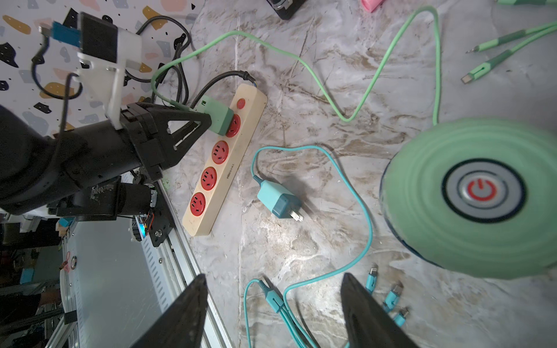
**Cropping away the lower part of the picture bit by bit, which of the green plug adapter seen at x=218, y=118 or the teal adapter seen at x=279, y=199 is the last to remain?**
the green plug adapter

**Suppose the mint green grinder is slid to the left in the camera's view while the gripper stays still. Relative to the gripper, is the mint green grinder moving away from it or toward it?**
toward it

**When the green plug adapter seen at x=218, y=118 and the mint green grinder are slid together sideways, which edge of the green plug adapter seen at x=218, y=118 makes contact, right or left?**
right

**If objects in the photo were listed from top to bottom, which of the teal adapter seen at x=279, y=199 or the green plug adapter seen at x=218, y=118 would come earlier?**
the green plug adapter

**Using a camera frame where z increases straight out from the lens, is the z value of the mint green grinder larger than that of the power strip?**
no

